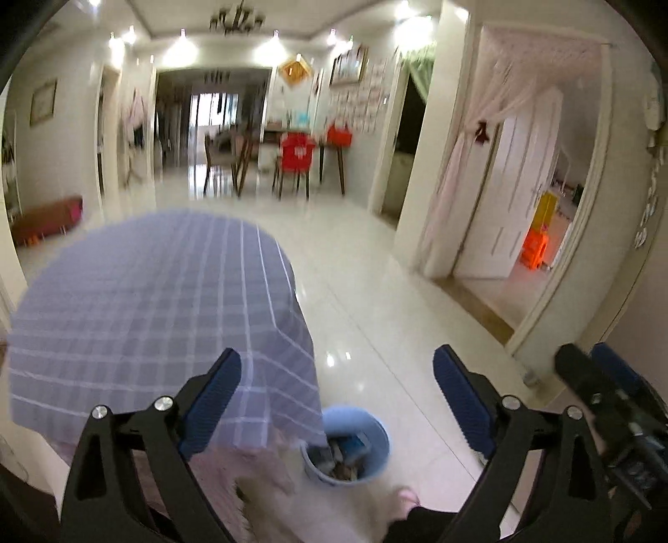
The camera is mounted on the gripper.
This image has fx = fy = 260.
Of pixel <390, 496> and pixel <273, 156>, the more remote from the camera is pixel <273, 156>.
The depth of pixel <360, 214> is 9.8ft.
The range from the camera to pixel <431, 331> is 4.8ft.
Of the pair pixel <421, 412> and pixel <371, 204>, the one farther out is pixel <371, 204>.
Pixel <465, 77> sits 3.5ft from the camera.
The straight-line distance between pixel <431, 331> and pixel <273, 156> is 12.4ft.
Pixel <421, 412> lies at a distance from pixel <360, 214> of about 7.9ft.
